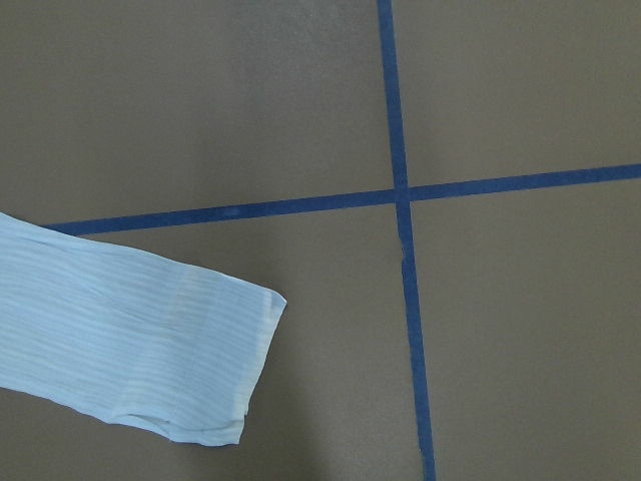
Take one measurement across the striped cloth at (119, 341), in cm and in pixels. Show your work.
Physical size ≈ 12.3 cm
Edge pixels: (98, 417), (144, 252)
Size in the image = √((144 − 98)² + (417 − 252)²) = 171 px
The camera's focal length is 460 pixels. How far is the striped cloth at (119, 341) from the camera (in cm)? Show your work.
Depth = focal length × physical size ÷ size in the image = 460 × 12.3 ÷ 171 = 33.1 cm
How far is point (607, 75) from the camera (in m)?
0.323
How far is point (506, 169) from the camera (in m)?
0.326
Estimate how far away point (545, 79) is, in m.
0.324
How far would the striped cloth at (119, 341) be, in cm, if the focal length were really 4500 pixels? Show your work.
Depth = focal length × physical size ÷ size in the image = 4500 × 12.3 ÷ 171 = 323.7 cm
